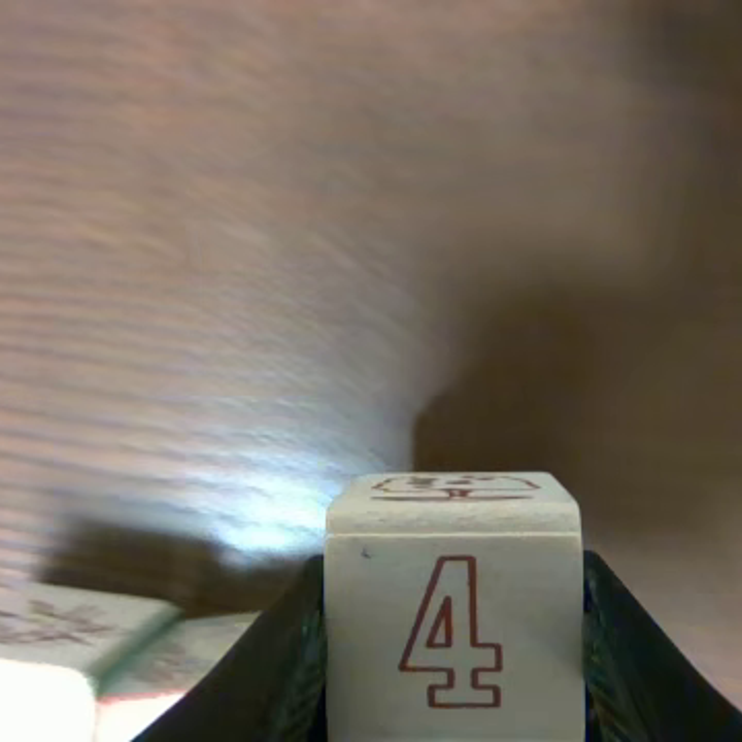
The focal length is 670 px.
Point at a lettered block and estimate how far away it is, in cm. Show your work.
Location: (452, 545)
Edges: (326, 610), (582, 606)
Apparent span = sqrt((582 - 326)**2 + (610 - 606)**2) = 256 px
Actual span ~ 3.1 cm
Distance = focal length * actual span / apparent span = 670 * 3.1 / 256 = 8.1 cm
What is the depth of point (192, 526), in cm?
12.8
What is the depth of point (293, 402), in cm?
12.6
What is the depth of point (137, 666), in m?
0.11
